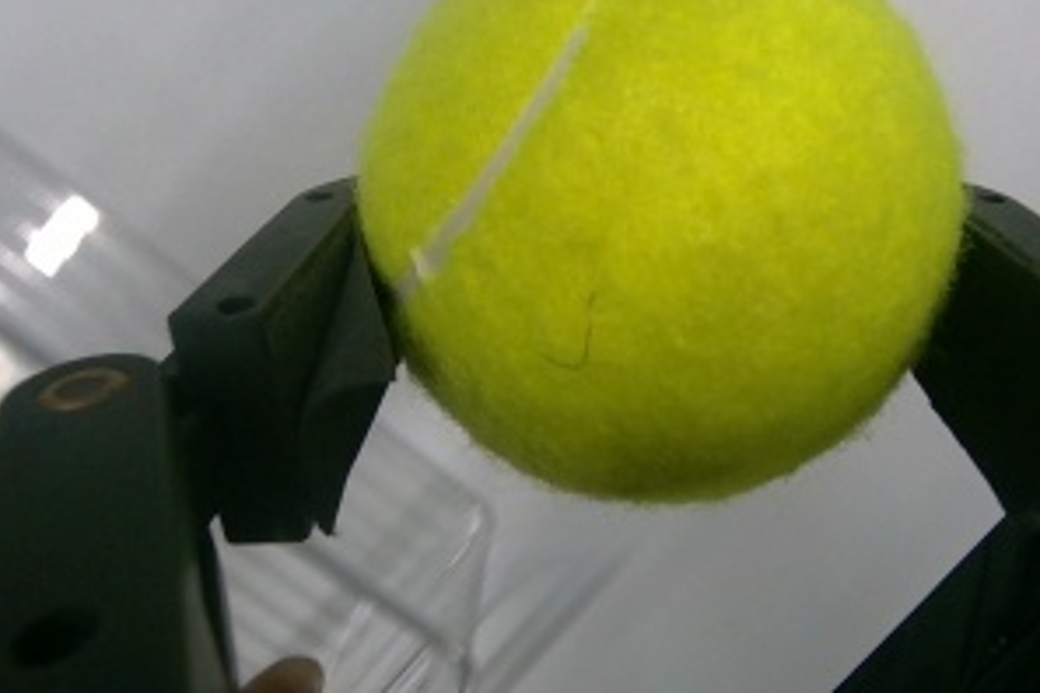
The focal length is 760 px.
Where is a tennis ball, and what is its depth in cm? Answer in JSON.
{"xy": [660, 183], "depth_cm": 6.4}
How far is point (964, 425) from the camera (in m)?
0.096
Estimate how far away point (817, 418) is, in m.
0.074
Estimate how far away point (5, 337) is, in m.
0.218
